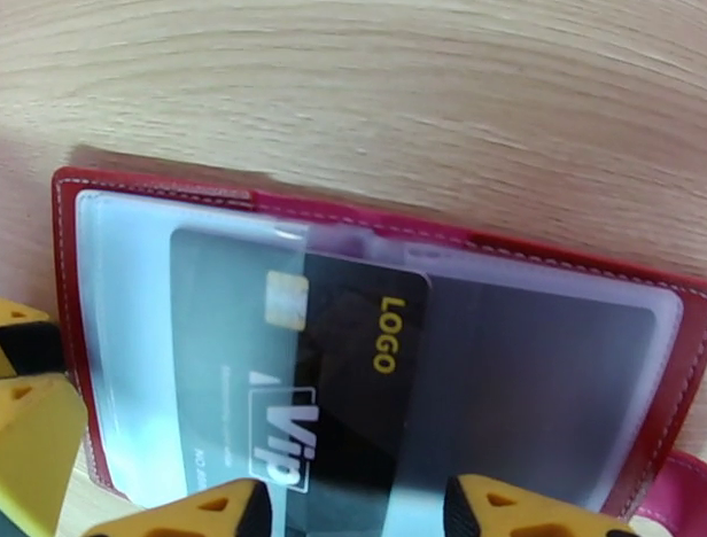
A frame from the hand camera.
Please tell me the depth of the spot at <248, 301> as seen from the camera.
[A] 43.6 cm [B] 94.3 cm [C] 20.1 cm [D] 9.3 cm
[D] 9.3 cm
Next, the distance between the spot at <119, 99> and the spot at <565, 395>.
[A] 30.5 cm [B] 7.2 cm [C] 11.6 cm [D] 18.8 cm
[C] 11.6 cm
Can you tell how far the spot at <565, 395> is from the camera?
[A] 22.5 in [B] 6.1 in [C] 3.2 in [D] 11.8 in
[C] 3.2 in
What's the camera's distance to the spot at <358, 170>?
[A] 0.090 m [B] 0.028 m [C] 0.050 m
[A] 0.090 m
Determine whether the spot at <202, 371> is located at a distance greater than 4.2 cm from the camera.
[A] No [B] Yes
[B] Yes
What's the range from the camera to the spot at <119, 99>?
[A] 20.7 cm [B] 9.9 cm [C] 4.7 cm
[B] 9.9 cm
